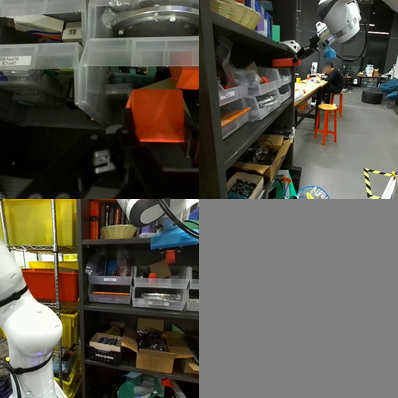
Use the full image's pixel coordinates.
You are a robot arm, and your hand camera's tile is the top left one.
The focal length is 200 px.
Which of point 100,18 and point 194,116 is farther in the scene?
point 194,116

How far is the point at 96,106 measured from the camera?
39.5cm

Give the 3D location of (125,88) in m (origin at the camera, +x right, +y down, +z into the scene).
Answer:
(0.055, -0.022, 0.419)

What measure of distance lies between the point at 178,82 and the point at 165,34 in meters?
0.125

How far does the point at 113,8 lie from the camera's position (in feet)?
1.153

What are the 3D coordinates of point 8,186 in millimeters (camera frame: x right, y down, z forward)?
(-119, 115, 278)

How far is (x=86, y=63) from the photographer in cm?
33.1

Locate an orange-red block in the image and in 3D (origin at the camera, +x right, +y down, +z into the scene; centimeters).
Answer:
(159, 110), at (4.4, 0.8, 14.7)

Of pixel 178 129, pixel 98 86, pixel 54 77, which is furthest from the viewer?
pixel 54 77

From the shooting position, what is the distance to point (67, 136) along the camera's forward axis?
2.161 ft

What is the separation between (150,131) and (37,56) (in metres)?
0.289

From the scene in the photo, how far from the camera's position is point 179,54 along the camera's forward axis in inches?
11.69

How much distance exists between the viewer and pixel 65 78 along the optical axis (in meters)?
0.503

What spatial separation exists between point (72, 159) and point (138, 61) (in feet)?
0.789

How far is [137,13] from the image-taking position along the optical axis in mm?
313

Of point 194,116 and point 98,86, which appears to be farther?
point 194,116

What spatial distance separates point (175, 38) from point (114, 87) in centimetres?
16.7

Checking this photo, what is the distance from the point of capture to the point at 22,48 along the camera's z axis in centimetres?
38.4
